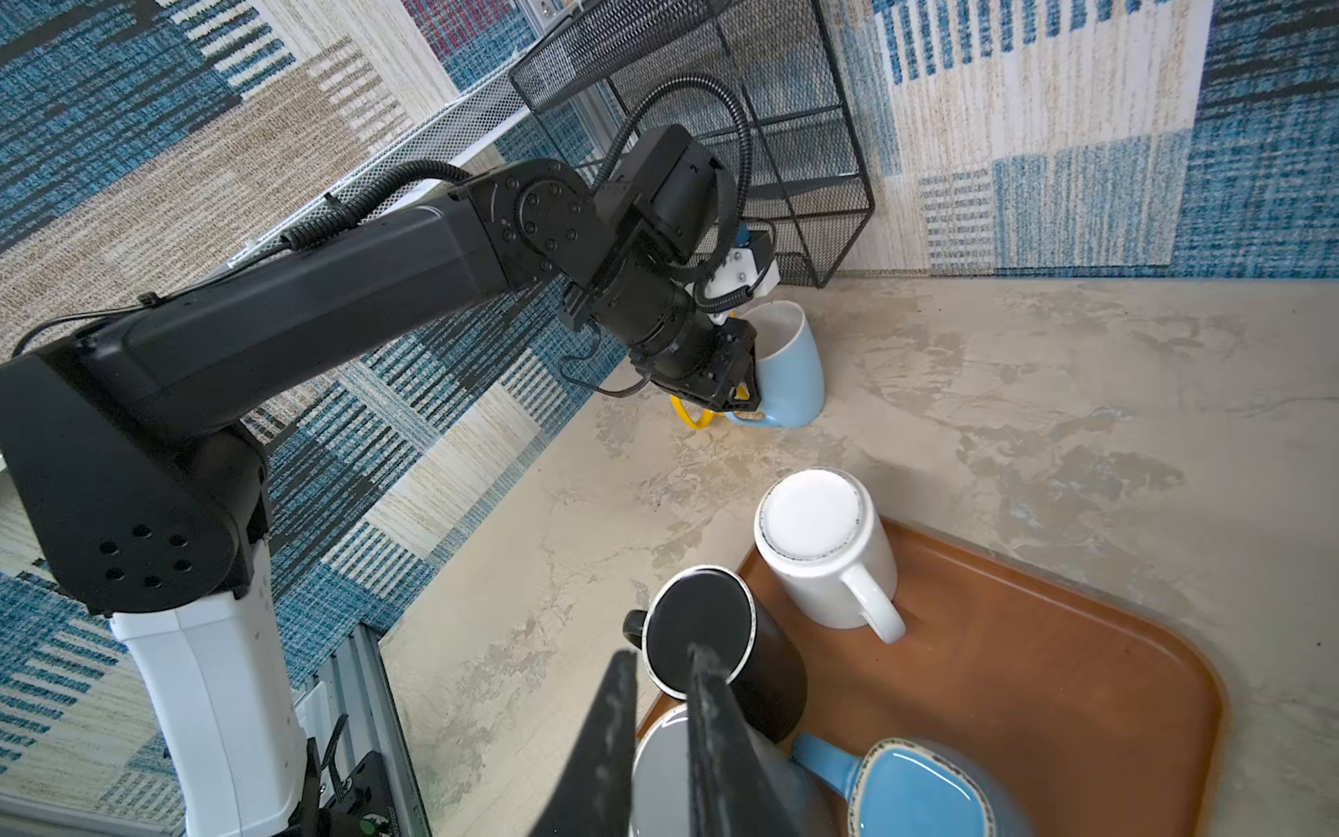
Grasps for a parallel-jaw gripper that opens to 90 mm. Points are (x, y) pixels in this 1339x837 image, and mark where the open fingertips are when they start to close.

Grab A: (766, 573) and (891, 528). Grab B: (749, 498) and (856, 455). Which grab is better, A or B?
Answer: A

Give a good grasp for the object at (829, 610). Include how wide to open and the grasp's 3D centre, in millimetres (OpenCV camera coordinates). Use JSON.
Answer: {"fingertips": [[773, 585], [890, 522]], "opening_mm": 90, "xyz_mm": [118, 93, 329]}

